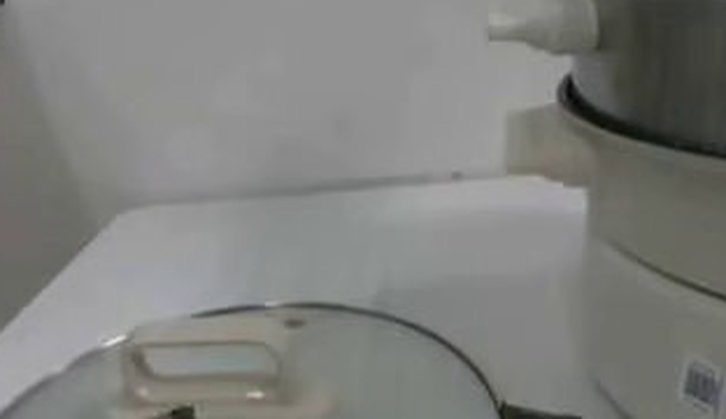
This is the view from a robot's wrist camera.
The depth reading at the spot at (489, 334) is 46 cm.
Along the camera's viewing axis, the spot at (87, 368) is 46 cm out.
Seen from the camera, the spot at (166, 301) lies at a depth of 55 cm.
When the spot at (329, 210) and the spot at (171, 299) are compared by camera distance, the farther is the spot at (329, 210).
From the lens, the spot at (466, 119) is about 70 cm away.
